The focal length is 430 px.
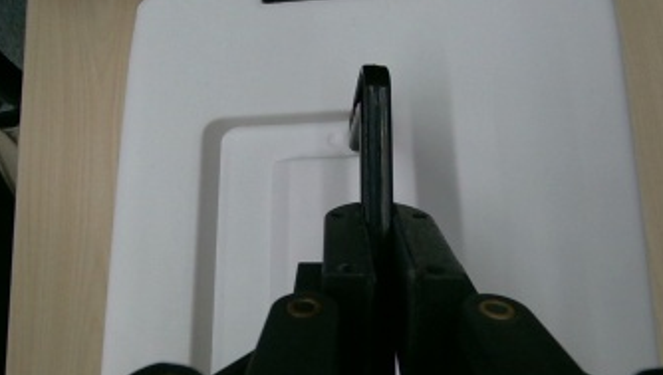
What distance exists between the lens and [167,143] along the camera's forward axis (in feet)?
0.51

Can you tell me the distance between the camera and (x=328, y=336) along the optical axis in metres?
0.06

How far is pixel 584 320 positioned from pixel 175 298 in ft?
0.39

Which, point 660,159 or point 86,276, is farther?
point 86,276

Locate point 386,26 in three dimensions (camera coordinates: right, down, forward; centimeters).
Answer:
(1.9, -5.5, 15.1)

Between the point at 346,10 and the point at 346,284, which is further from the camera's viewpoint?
the point at 346,10

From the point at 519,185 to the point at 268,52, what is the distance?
9.6cm

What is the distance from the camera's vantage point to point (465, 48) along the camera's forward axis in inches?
5.64

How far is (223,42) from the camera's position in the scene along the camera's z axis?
16.2cm

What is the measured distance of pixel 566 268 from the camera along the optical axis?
11.6 cm

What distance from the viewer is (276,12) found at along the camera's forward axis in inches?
6.33

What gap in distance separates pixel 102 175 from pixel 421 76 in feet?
0.87

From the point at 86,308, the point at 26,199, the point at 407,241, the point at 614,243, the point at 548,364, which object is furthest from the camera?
the point at 26,199

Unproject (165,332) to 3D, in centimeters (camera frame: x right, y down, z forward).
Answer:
(-5.2, 4.6, 13.4)

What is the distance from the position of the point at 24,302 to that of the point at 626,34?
45.7cm

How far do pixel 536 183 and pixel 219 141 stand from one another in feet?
0.35

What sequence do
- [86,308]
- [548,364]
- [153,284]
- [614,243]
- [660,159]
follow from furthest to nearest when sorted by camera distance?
1. [86,308]
2. [660,159]
3. [153,284]
4. [614,243]
5. [548,364]

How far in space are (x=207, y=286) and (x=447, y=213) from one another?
0.265 ft

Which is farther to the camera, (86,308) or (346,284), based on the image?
(86,308)

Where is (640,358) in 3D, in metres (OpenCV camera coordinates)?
(0.077, 0.043, 0.105)

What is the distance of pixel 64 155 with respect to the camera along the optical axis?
325mm

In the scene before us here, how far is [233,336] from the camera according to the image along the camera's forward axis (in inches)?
5.37

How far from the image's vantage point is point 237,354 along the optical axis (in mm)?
134
